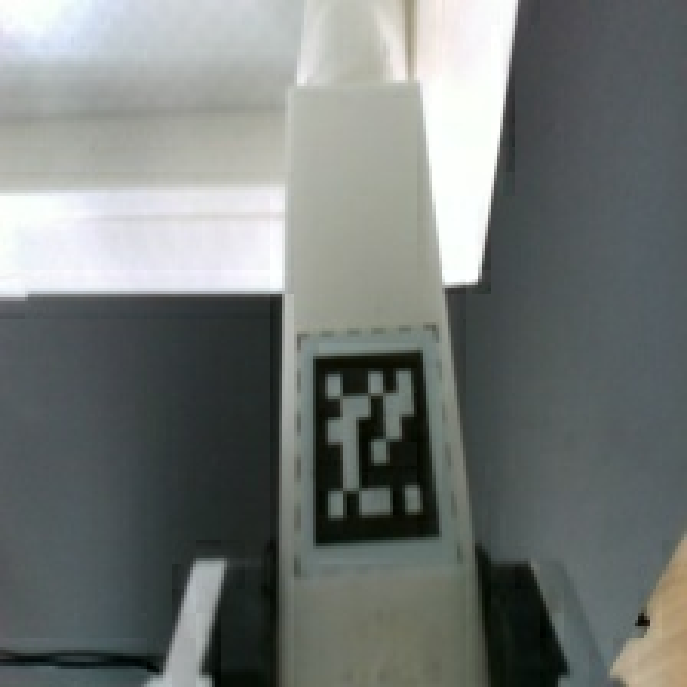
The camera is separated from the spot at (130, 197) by 165 millimeters.
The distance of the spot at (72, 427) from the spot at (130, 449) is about 31 millimeters.
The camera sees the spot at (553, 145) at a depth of 185 millimeters.
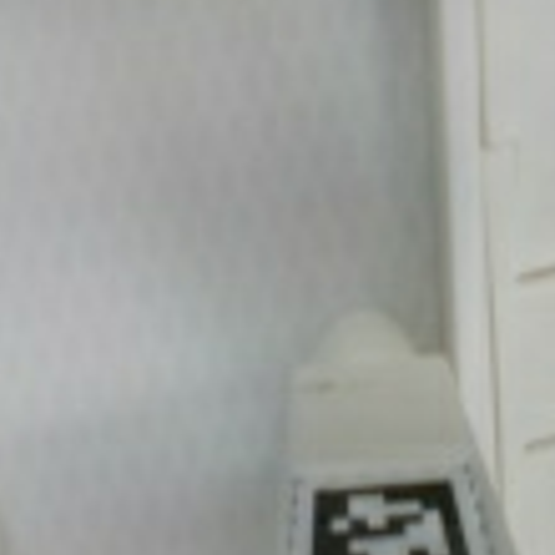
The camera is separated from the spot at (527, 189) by 152 millimeters.
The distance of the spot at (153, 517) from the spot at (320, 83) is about 68 millimeters.
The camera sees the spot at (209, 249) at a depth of 181 millimeters.
